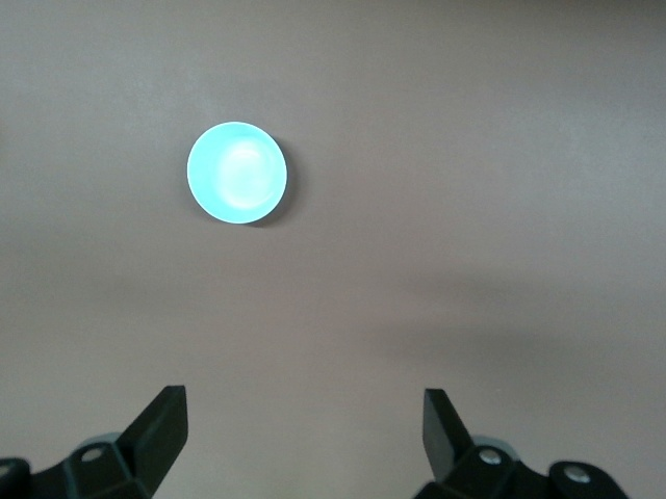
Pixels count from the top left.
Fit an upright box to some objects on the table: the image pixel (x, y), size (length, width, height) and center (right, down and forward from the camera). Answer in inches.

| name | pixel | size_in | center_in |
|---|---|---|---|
| light blue bowl | [237, 173] | [4.7, 4.6, 1.2] | [-4.7, -3.8, 20.1] |

